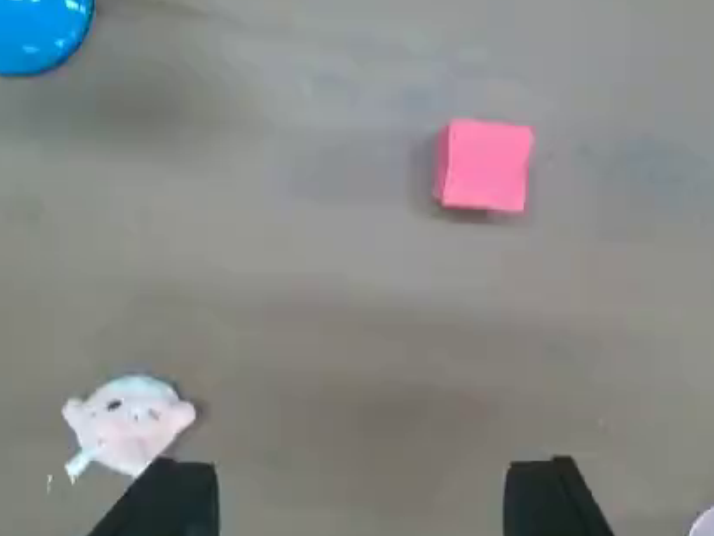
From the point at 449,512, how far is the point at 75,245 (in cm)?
42.7

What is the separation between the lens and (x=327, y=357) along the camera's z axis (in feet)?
2.07

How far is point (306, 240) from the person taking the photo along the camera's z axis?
61.8 centimetres

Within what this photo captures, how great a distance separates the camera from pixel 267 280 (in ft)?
2.05

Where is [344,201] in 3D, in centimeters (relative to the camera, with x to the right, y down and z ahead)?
(-1.0, -6.0, 61.2)

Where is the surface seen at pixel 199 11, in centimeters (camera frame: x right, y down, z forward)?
(-13.6, -22.3, 59.3)

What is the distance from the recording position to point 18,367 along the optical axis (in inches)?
25.23

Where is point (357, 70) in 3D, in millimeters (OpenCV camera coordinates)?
(1, -174, 595)

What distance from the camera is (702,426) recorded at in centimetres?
63.0

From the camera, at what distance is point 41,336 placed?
636mm

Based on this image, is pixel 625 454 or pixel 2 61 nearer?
pixel 2 61

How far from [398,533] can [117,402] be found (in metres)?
0.29

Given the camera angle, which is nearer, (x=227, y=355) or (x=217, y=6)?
(x=217, y=6)

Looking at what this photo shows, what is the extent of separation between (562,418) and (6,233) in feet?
1.77

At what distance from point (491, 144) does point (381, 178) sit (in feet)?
0.48

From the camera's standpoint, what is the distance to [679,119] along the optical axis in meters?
0.59

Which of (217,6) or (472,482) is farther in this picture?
(472,482)

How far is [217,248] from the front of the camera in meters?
0.62

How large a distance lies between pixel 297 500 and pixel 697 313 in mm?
418

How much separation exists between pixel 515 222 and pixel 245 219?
9.65 inches

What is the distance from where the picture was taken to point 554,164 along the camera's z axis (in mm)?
600
